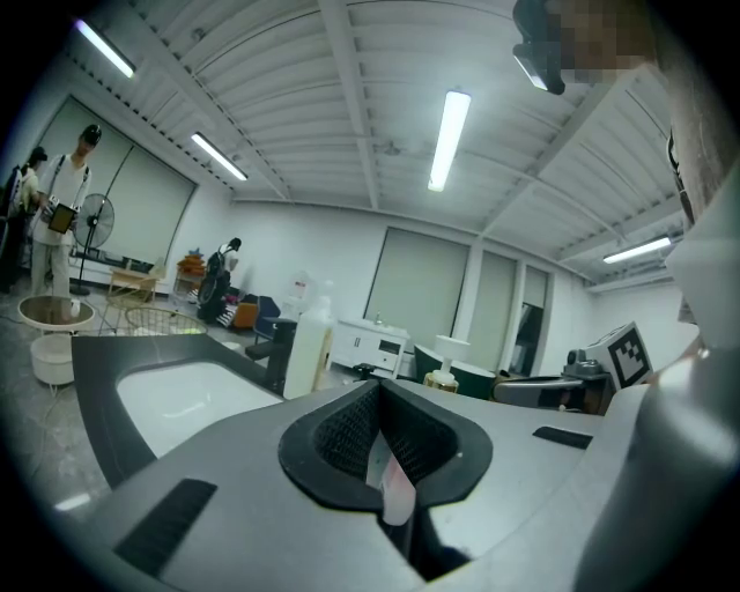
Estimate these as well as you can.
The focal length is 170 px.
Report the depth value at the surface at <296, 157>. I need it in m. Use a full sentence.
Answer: The surface at <296, 157> has a depth from the camera of 2.220 meters.
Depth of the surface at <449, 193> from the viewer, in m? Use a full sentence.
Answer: Along the camera's viewing axis, the surface at <449, 193> is 2.356 meters out.
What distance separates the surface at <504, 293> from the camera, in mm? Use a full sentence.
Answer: The surface at <504, 293> appears at a camera distance of 2879 millimeters.
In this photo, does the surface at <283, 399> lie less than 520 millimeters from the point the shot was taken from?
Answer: yes
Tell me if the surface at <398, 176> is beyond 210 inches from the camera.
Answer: no
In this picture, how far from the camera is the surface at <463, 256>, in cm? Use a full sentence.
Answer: In this image, the depth of the surface at <463, 256> is roughly 312.2 centimeters.
